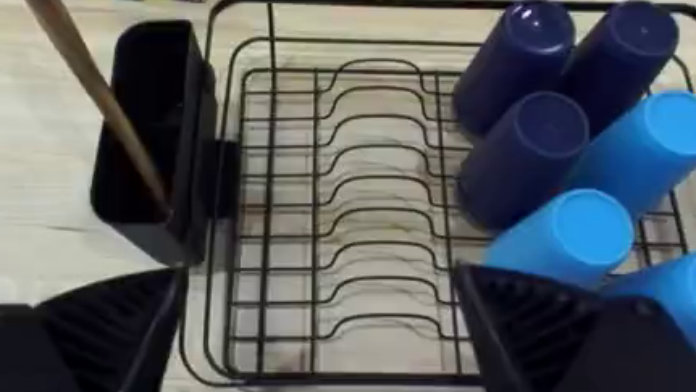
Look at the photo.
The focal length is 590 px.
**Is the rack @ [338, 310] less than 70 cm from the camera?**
yes

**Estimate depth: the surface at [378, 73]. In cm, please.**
55.6 cm

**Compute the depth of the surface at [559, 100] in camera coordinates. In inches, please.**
16.2 in

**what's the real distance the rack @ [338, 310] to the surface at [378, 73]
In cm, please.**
22.7 cm

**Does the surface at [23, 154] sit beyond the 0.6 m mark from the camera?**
no

